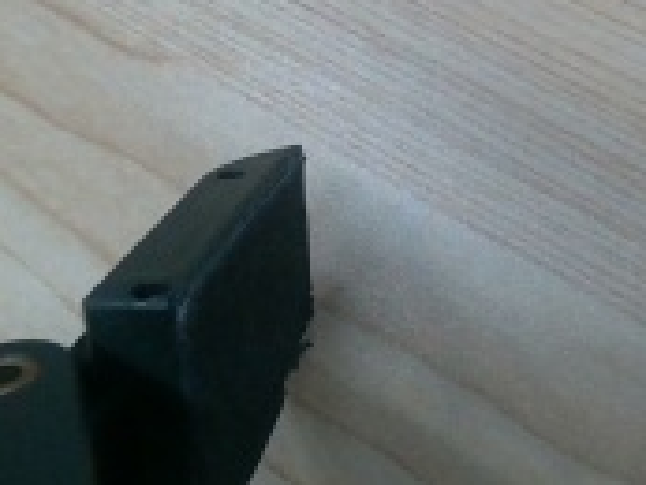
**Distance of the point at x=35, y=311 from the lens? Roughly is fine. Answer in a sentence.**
The point at x=35, y=311 is at a depth of 0.12 m.

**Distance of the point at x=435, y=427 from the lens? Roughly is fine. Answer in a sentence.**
The point at x=435, y=427 is at a depth of 0.10 m.

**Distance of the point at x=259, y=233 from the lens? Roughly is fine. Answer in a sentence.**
The point at x=259, y=233 is at a depth of 0.08 m.

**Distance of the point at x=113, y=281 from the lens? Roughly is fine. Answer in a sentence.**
The point at x=113, y=281 is at a depth of 0.07 m.

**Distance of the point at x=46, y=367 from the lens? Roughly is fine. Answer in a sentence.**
The point at x=46, y=367 is at a depth of 0.07 m.

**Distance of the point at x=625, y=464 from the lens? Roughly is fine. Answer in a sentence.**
The point at x=625, y=464 is at a depth of 0.09 m.

